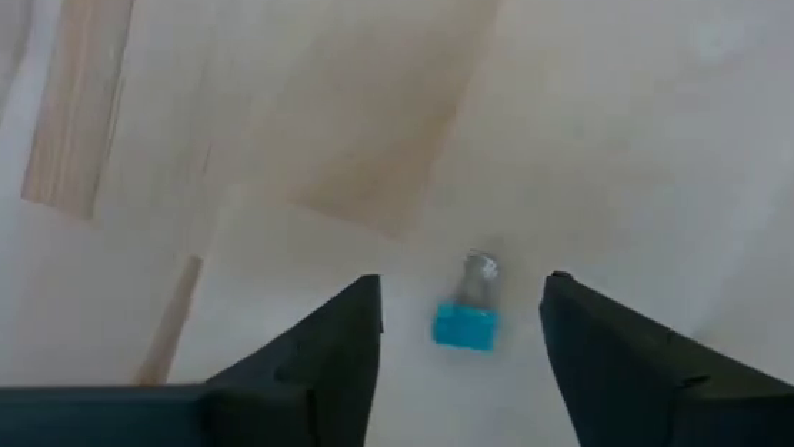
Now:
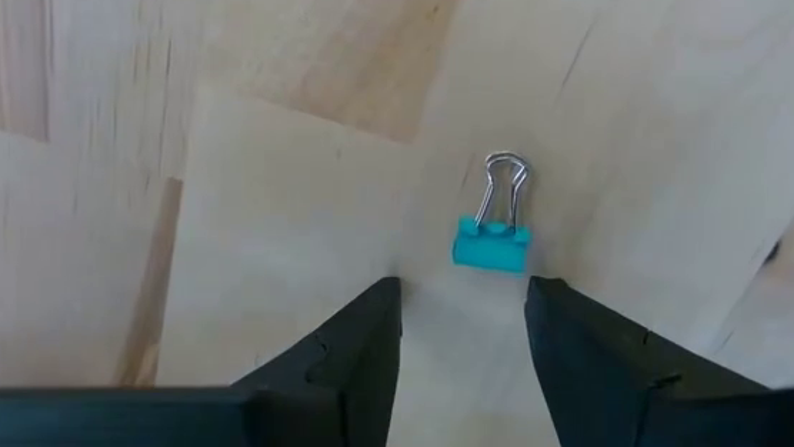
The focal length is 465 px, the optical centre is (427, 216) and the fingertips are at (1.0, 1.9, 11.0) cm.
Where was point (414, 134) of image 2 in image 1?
[403, 232]
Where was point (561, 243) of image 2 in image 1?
[523, 328]
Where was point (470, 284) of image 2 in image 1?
[446, 360]
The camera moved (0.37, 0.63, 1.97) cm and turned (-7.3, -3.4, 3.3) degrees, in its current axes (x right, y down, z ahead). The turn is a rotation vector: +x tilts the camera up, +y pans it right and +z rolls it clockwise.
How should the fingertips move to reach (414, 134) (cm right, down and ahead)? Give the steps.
In image 1: (403, 232)
Lens distortion: small
With the camera's turn undone = (403, 232) rotated by (7.3, 3.4, -3.3) degrees = (430, 173)
Shift in y = 173 - 134 = 39 px
Pixels from centre = 173 - 216 = -43 px
Depth = (focal length × move down - pixels from centre × move ahead) / shift = (465 × 0.63 - (-43) × 1.97) / 39 = (292.95 - (-84.71)) / 39 = 377.66 / 39 = 9.7 cm
Right of the camera = (x - centre x) × depth / focal length = (414 - 427) × 9.7 / 465 = -0.3 cm
Down from the camera = (y - centre y) × depth / focal length = (134 - 216) × 9.7 / 465 = -1.7 cm
Offset = (right, down, depth) - fingertips = (-0.3, -1.7, 9.7) - (1.0, 1.9, 11.0) = (-1.3, -3.6, -1.3) cm
Is that point where the fingertips would close? no
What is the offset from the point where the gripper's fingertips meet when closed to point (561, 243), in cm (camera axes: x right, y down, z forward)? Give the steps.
In image 1: (523, 328)
Lens distortion: small
With the camera's turn undone = (523, 328) rotated by (7.3, 3.4, -3.3) degrees = (554, 262)
Shift in y = 262 - 243 = 19 px
Pixels from centre = 262 - 216 = 46 px
Depth = (focal length × move down - pixels from centre × move ahead) / shift = (465 × 0.63 - 46 × 1.97) / 19 = (292.95 - 90.62) / 19 = 202.33 / 19 = 10.6 cm
Right of the camera = (x - centre x) × depth / focal length = (561 - 427) × 10.6 / 465 = 3.1 cm
Down from the camera = (y - centre y) × depth / focal length = (243 - 216) × 10.6 / 465 = 0.6 cm
Offset = (right, down, depth) - fingertips = (3.1, 0.6, 10.6) - (1.0, 1.9, 11.0) = (2.1, -1.3, -0.4) cm
Is that point where the fingertips would close? maybe
